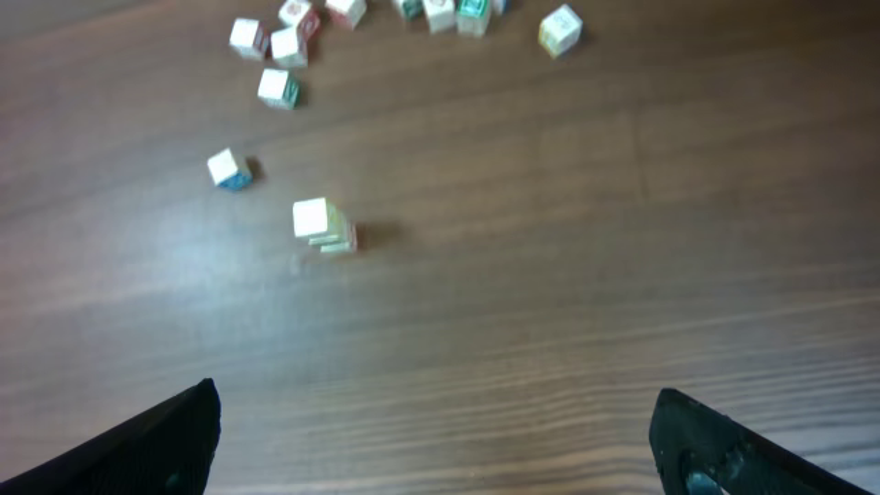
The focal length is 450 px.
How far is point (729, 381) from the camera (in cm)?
40.8
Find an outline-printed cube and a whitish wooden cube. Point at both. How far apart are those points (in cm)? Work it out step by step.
Outline-printed cube: pixel (465, 19), depth ≈ 48.4 cm
Whitish wooden cube: pixel (227, 167), depth ≈ 48.5 cm
Offset across the image ≈ 30.5 cm
Depth offset = 48.5 - 48.4 = 0.1 cm
Distance = √(offset across the image² + depth offset²) = √(30.5² + 0.1²) = 30.5 cm
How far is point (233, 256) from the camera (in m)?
0.501
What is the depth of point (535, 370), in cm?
43.4
